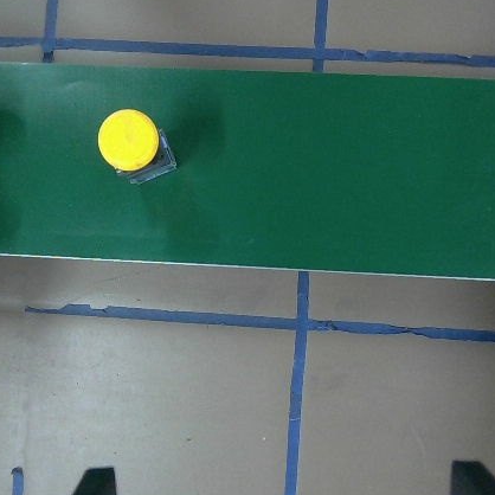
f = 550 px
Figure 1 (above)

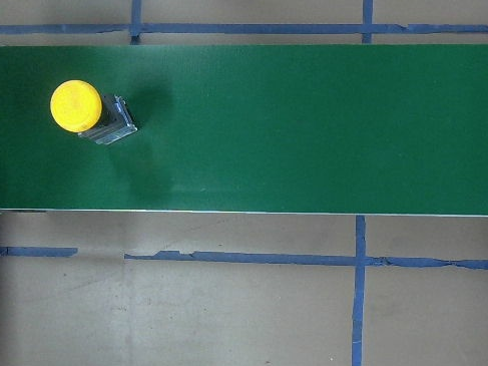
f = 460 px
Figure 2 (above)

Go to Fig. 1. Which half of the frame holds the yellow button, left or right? left
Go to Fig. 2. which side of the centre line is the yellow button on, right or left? left
